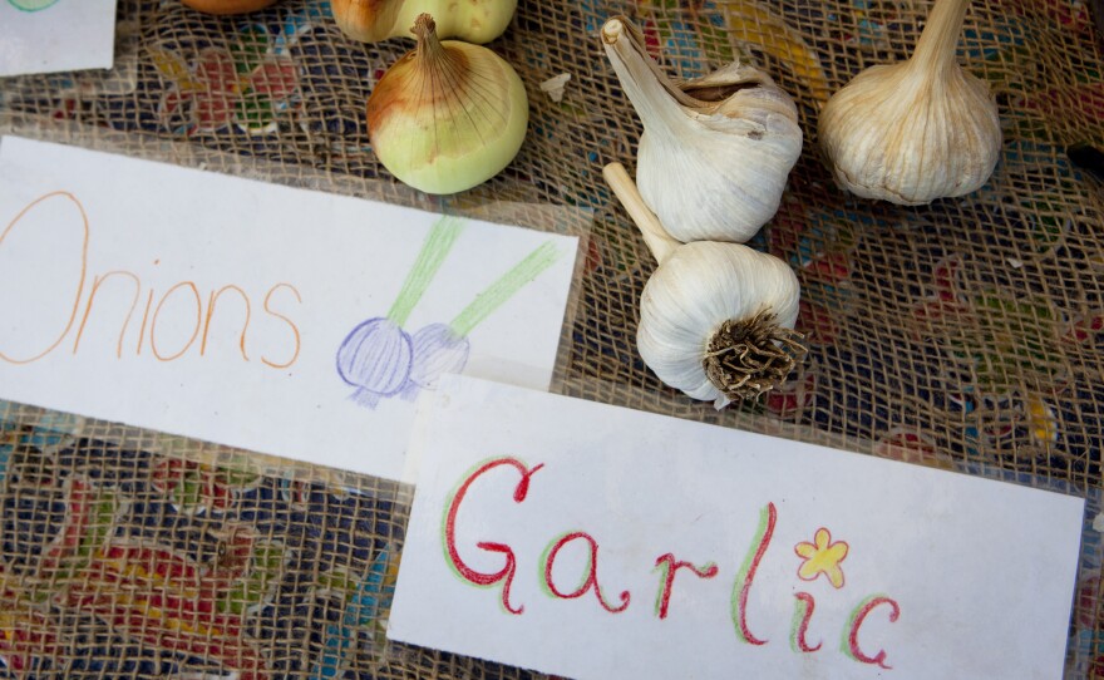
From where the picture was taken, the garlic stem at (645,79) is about 430mm away.
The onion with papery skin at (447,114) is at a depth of 462mm.
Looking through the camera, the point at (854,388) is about 489mm away.
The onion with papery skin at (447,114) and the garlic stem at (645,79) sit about 80mm from each other.
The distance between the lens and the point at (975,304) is 492mm.
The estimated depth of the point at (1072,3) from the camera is 511mm.
